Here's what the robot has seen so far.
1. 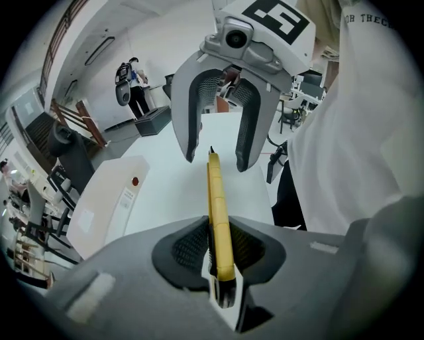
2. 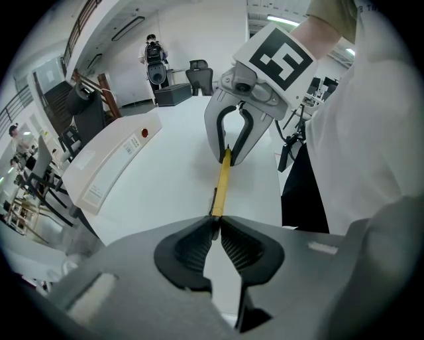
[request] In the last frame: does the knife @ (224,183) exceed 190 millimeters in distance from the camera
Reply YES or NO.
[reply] NO
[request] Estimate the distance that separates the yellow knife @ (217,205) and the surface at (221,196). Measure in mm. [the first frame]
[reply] about 11 millimeters
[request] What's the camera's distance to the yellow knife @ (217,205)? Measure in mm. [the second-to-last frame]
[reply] about 98 millimeters
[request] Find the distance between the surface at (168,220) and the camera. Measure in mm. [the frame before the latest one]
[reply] about 198 millimeters
